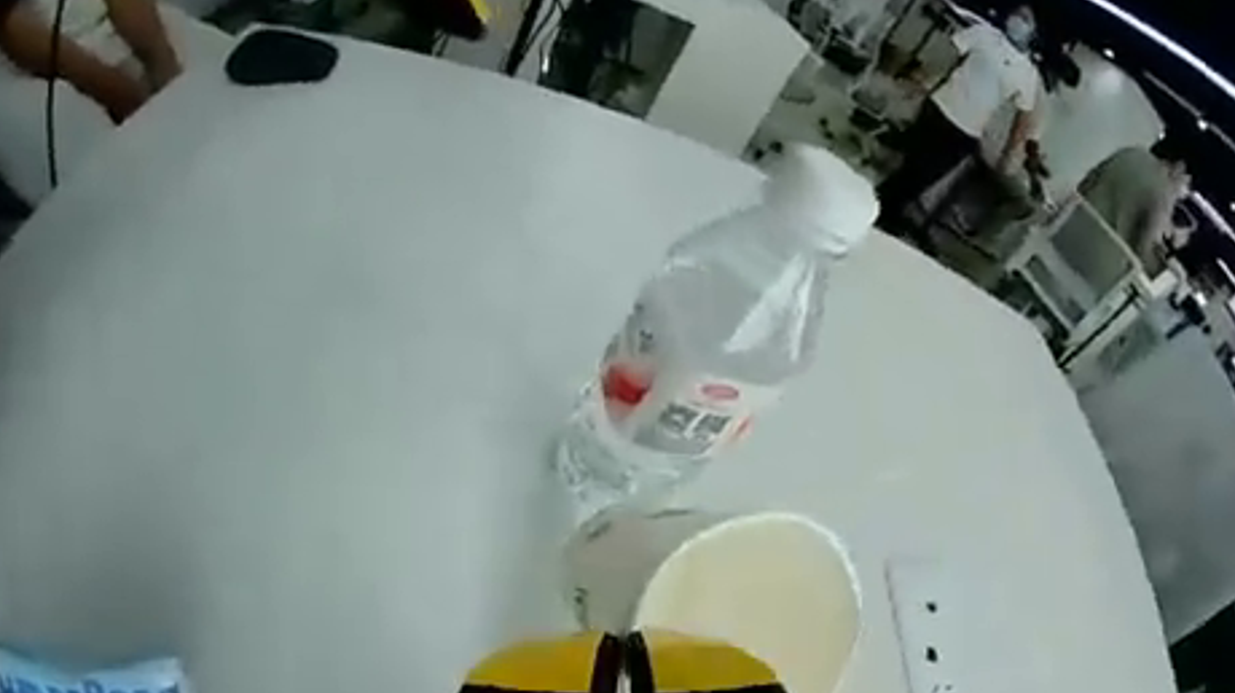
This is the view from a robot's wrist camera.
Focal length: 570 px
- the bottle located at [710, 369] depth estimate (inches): 7.2
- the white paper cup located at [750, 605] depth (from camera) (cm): 12.5
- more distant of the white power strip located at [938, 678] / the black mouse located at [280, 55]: black mouse
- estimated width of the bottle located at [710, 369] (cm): 6.0
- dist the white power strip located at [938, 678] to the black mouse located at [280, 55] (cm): 69.5
